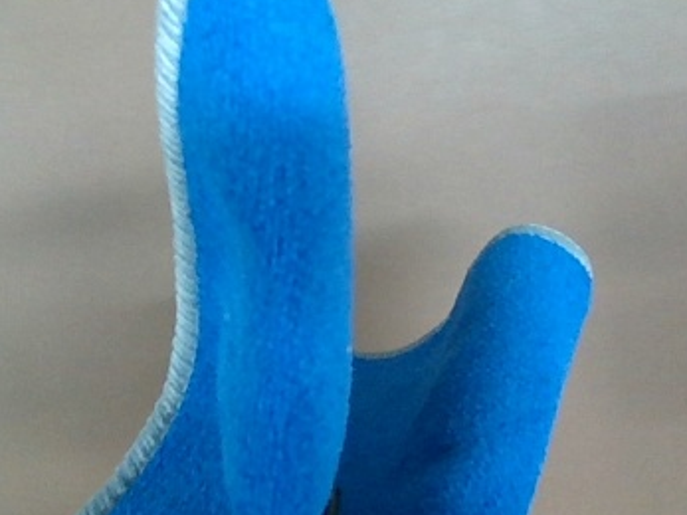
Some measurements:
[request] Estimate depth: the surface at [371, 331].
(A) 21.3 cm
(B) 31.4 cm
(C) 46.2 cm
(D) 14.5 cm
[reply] (C)
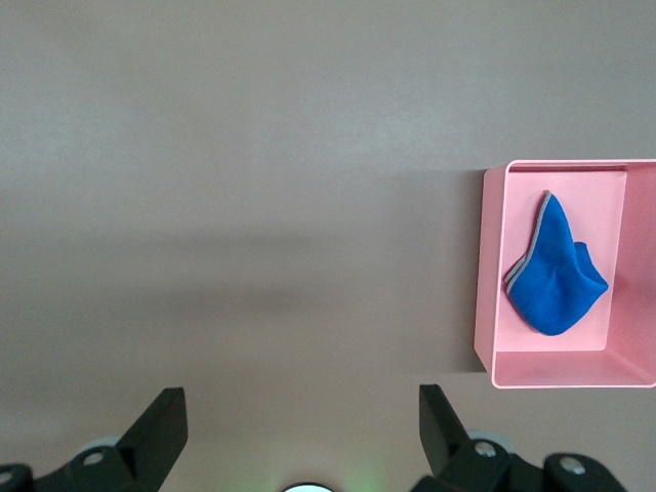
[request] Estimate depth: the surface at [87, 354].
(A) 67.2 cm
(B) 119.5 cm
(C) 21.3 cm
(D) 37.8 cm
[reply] (A)
